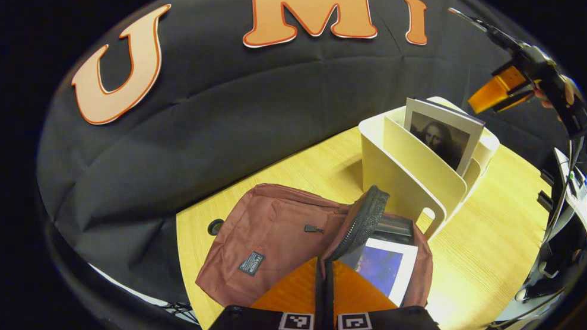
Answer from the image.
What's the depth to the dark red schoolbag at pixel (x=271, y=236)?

Approximately 31.7 centimeters.

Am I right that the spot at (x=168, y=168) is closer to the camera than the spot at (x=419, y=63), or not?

Yes.

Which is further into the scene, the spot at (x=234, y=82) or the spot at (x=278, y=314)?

The spot at (x=234, y=82).

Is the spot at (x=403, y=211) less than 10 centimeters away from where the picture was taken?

No.

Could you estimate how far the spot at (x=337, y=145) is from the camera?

Approximately 60.2 centimeters.

